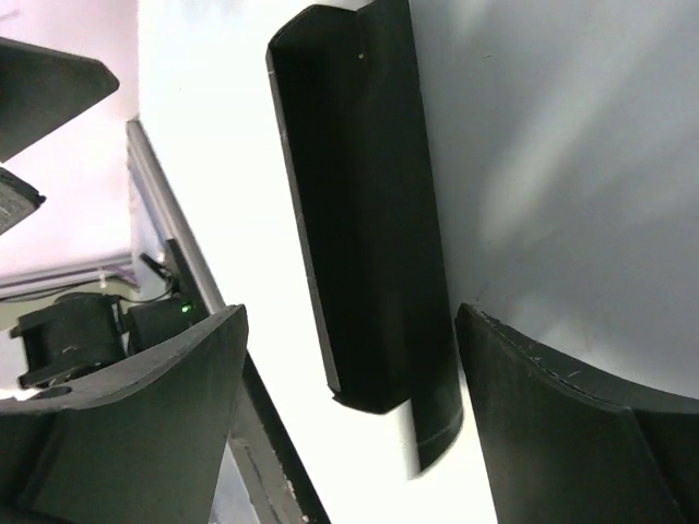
I need to know which of the point at (608, 507) and the point at (281, 238) is farther from the camera.
the point at (281, 238)
I need to know which of the point at (237, 167) and the point at (613, 336) is farther from the camera.
the point at (237, 167)
I need to know which of the point at (409, 270) and the point at (270, 444) is farther from the camera.
the point at (270, 444)
what is distance between the point at (409, 270) and the point at (270, 444)
0.275m
